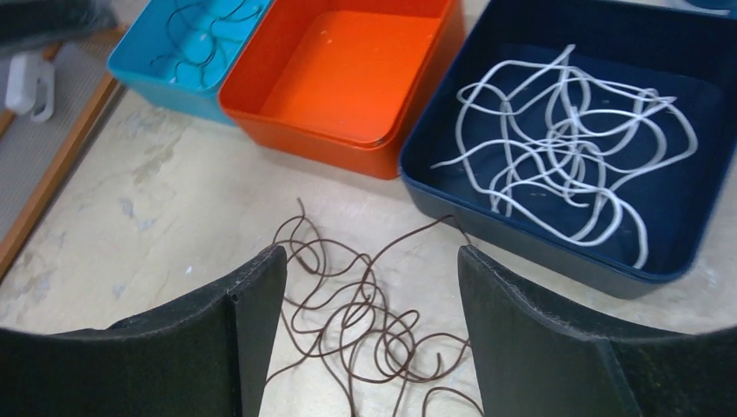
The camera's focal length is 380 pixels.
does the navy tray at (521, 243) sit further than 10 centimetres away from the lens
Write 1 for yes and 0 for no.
1
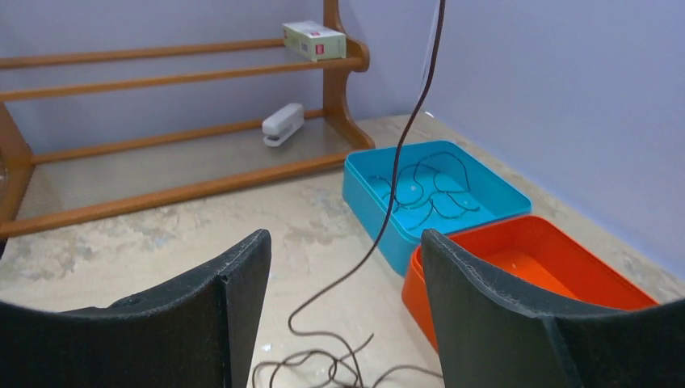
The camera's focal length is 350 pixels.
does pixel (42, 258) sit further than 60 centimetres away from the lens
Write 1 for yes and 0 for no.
0
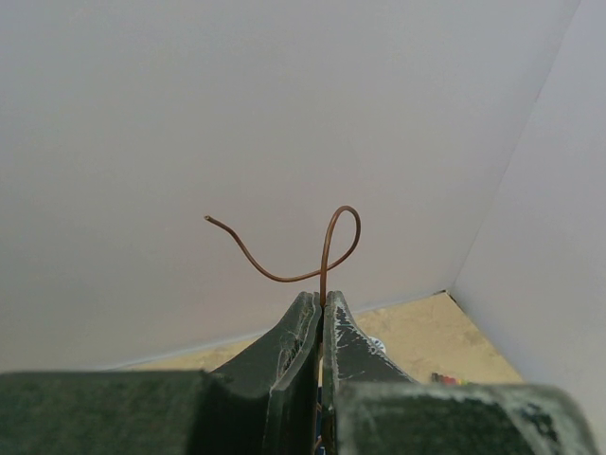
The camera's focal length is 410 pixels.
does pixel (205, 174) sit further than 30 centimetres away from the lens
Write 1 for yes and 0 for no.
1
